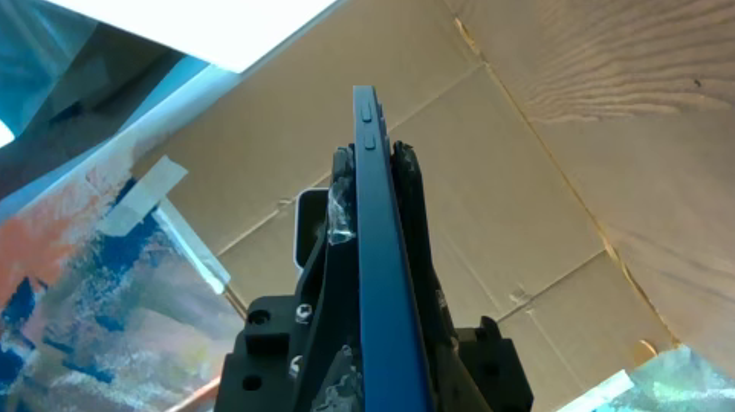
point (625, 23) or point (369, 214) farther away = point (625, 23)
point (396, 80) or point (243, 383) farther away = point (396, 80)
point (268, 333) or point (534, 182) farther away = point (534, 182)
point (613, 395) distance from lens = 87.6 centimetres
straight-line distance point (243, 383) to point (268, 333) = 1.9 centimetres
